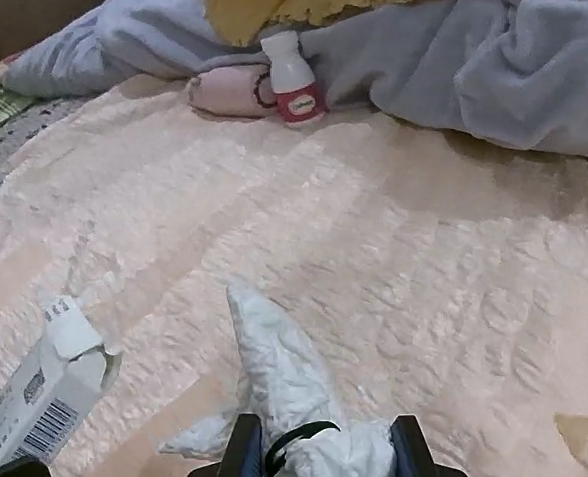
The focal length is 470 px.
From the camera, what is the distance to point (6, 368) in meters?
0.32

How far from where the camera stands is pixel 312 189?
0.40 metres

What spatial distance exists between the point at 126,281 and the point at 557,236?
325 millimetres

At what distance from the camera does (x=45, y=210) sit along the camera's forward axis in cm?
53.9

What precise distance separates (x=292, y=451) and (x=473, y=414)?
13.5 cm

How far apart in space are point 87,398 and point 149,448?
0.352ft

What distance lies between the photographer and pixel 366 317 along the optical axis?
277 mm

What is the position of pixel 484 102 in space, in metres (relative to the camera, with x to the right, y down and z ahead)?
(0.134, -0.102, 0.309)

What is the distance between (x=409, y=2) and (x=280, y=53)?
0.540 feet

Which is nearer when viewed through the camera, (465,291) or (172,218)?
(465,291)

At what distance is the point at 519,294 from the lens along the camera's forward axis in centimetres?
24.8

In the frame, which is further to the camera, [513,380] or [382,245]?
[382,245]

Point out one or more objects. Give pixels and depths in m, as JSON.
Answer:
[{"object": "crumpled white tissue", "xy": [306, 418], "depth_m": 0.109}]

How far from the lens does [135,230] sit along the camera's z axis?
0.43m

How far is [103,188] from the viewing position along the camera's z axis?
532mm

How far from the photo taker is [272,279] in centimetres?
33.0

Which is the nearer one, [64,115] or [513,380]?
[513,380]

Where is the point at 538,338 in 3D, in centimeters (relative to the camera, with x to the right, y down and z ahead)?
(12.9, 4.9, 22.0)
